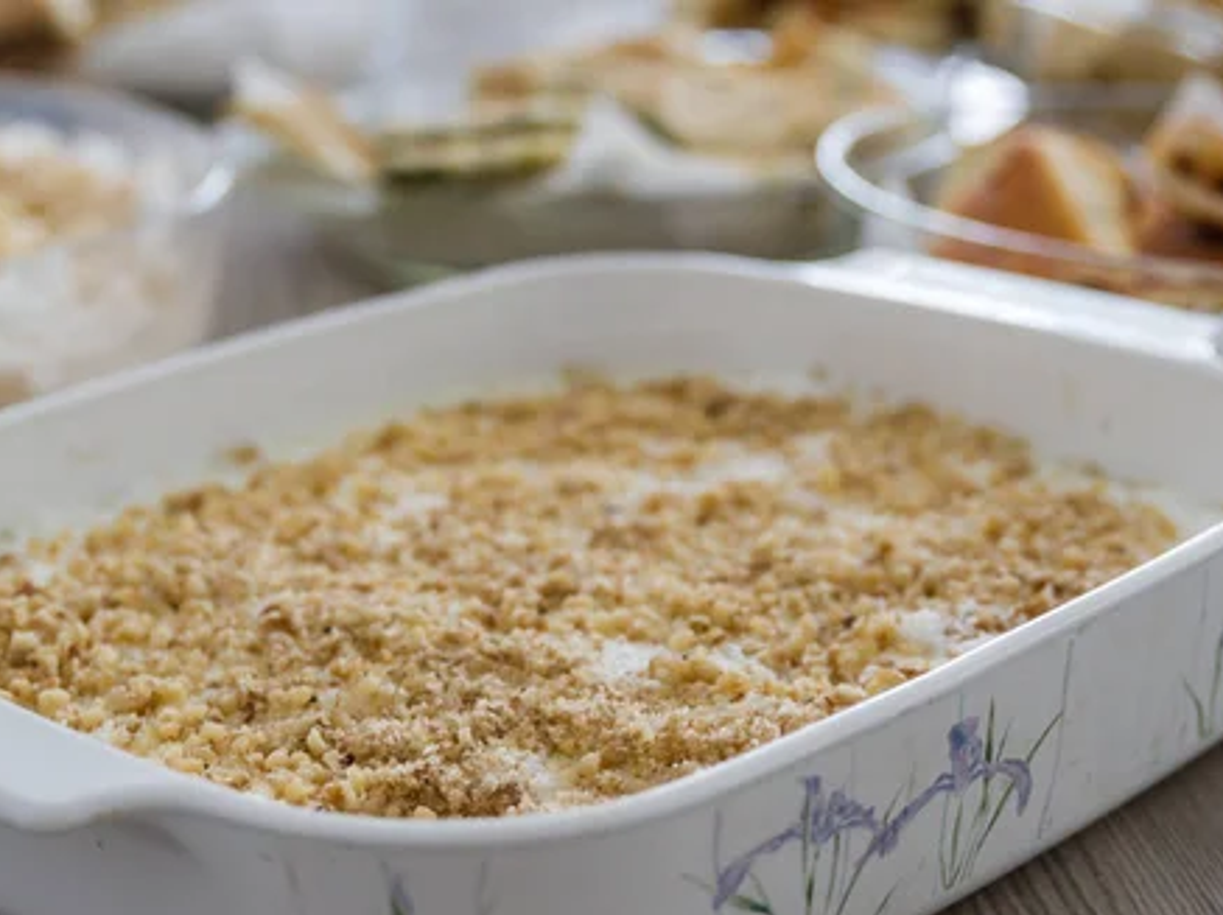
<question>What's the straight distance from the blurred background dish at <589, 149> over to pixel <896, 499>? I need it in cm.</question>
<answer>My estimate is 23.9 centimeters.</answer>
<question>Would the blurred background dish at <589, 149> be more than 50 centimeters from the camera in this shot? True or false?</question>
<answer>True.</answer>
<question>What depth does the camera see the crumble topping at <521, 591> at? I need it in cm.</question>
<answer>Roughly 74.0 centimeters.</answer>
<question>Estimate the camera's range to the clear glass dish at <575, 214>. I need it in cm.</question>
<answer>Maybe 99.1 centimeters.</answer>
<question>Which one's nearer, pixel <96, 15> or pixel <896, 499>?</question>
<answer>Pixel <896, 499> is closer to the camera.</answer>
<question>Which object has the greater depth, pixel <68, 46> or pixel <267, 155>?</question>
<answer>Pixel <68, 46> is more distant.</answer>
